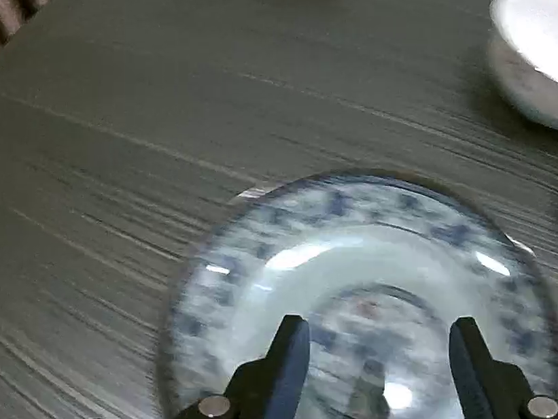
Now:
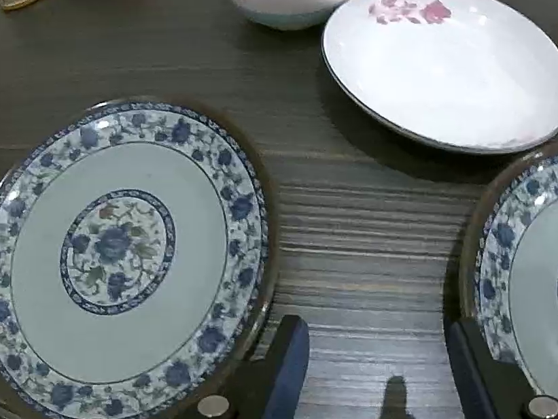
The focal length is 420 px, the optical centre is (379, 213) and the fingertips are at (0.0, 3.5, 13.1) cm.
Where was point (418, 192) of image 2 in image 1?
out of view
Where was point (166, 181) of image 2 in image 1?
[439, 288]
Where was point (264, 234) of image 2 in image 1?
[554, 379]
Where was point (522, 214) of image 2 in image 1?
out of view
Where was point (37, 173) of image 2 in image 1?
[260, 230]
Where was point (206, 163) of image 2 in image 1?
[489, 281]
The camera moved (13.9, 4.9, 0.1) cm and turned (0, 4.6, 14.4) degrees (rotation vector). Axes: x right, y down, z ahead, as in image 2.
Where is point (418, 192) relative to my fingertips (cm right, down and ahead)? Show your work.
In image 1: out of view, so can't triangulate
Depth ~ 22.7 cm
Right of the camera = (x - centre x) * depth / focal length = (418 - 379) * 22.7 / 420 = 2.1 cm
Down from the camera = (y - centre y) * depth / focal length = (192 - 213) * 22.7 / 420 = -1.1 cm
Offset = (right, down, depth) - fingertips = (2.1, -1.1, 22.7) - (0.0, 3.5, 13.1) = (2.1, -4.6, 9.6) cm
If I closed now, would that point be between the fingertips? no
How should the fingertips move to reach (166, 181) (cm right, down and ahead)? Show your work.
In image 1: (439, 288)
Lens distortion: too large to triangulate
Depth ~ 20.7 cm
Right of the camera ~ -11.6 cm
Down from the camera ~ -1.8 cm
Offset = (right, down, depth) - fingertips = (-11.6, -1.8, 20.7) - (0.0, 3.5, 13.1) = (-11.6, -5.3, 7.6) cm
If I closed now, would that point be between the fingertips? no
